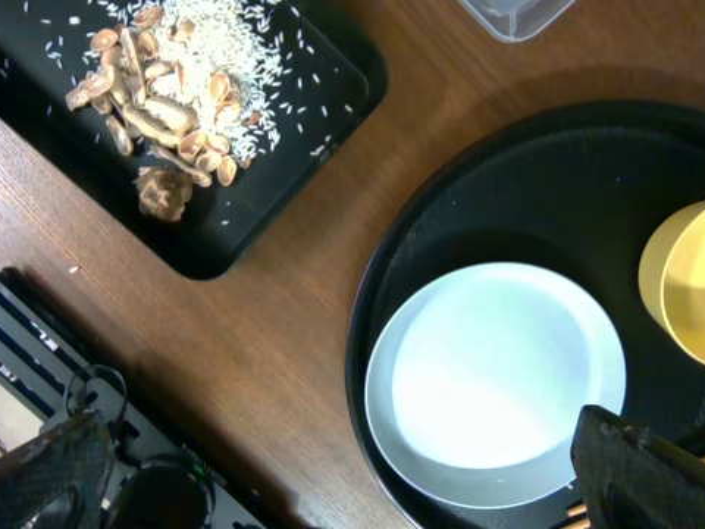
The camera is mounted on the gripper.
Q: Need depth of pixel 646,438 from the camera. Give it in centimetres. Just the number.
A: 7.7
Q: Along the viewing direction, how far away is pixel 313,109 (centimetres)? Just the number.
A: 32.9
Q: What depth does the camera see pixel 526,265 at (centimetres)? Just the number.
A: 32.8
